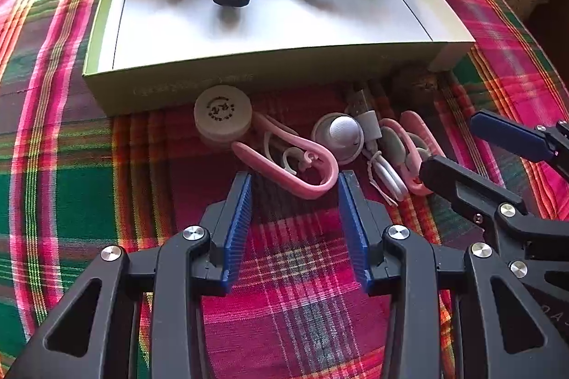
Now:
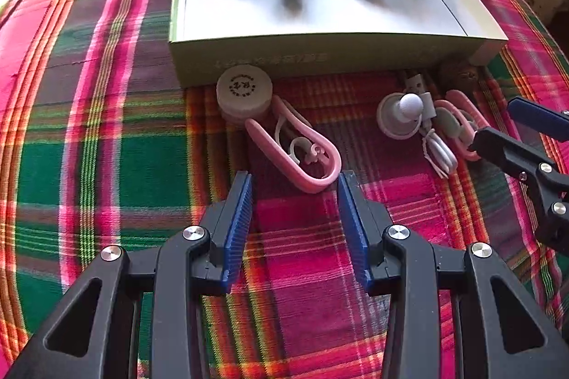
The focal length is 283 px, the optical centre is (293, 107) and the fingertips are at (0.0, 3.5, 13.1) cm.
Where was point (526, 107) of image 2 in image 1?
[491, 122]
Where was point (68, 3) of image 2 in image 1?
[18, 27]
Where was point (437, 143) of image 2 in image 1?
[383, 168]
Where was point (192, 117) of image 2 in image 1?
[118, 147]
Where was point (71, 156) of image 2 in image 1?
[17, 187]
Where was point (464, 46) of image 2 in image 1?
[422, 52]
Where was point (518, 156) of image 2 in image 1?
[474, 193]
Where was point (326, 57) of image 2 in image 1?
[252, 76]
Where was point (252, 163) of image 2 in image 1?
[174, 195]
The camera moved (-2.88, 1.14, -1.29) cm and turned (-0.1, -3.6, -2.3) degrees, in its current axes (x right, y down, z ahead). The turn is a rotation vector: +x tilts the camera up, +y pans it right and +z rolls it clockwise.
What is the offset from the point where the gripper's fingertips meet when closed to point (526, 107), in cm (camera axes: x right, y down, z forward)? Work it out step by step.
Same point in image 1: (491, 122)
Lens distortion: too large to triangulate
Estimated depth ≈ 15.0 cm
Right of the camera ≈ 16.4 cm
Down from the camera ≈ 0.0 cm
Offset = (right, down, depth) - fingertips = (16.4, 0.0, 15.0) - (0.0, 3.5, 13.1) = (16.4, -3.5, 1.9) cm
Is that point where the fingertips would close? no
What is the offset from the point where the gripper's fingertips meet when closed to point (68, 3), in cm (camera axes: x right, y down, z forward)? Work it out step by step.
Same point in image 1: (18, 27)
Lens distortion: too large to triangulate
Estimated depth ≈ 17.1 cm
Right of the camera ≈ -19.2 cm
Down from the camera ≈ -8.8 cm
Offset = (right, down, depth) - fingertips = (-19.2, -8.8, 17.1) - (0.0, 3.5, 13.1) = (-19.2, -12.3, 4.0) cm
Is that point where the fingertips would close? no
